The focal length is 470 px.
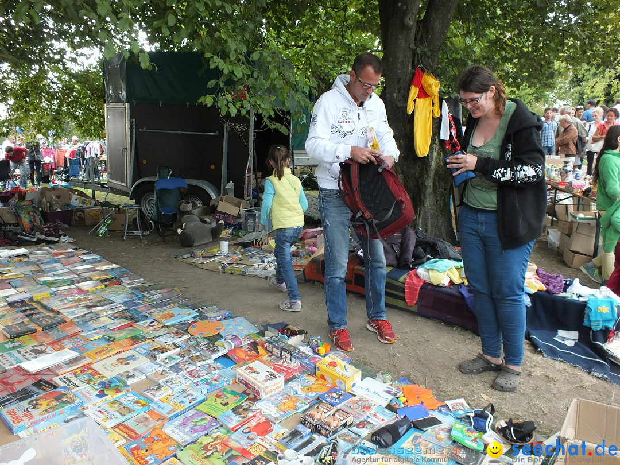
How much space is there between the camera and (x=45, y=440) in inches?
71.7

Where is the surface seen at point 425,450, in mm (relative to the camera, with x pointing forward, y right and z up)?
(2156, 536, -1010)

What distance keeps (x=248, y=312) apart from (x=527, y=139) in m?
2.59

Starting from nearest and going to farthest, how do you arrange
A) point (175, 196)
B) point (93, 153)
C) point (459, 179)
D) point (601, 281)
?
point (459, 179)
point (601, 281)
point (175, 196)
point (93, 153)

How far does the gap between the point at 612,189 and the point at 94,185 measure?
865cm

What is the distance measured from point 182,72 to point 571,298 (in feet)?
21.6

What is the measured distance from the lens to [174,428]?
7.47 ft

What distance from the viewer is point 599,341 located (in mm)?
3197

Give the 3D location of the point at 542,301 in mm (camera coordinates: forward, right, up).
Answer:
(3500, 1752, -516)

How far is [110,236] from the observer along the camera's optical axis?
23.5ft

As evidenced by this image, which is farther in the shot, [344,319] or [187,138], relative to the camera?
[187,138]

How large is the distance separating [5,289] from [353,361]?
311 centimetres

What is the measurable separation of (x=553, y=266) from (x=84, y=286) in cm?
511

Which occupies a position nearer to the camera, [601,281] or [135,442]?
[135,442]

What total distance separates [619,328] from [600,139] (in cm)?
660

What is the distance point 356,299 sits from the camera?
425cm

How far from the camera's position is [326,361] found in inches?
110

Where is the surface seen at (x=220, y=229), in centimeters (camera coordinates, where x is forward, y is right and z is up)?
(686, -132, 4)

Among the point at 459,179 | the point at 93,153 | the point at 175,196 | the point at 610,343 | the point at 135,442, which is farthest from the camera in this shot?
the point at 93,153

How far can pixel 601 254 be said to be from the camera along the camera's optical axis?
16.9 feet

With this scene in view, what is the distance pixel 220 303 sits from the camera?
13.9 ft

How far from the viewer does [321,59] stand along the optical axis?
7.61 meters

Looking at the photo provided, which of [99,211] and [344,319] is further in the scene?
[99,211]
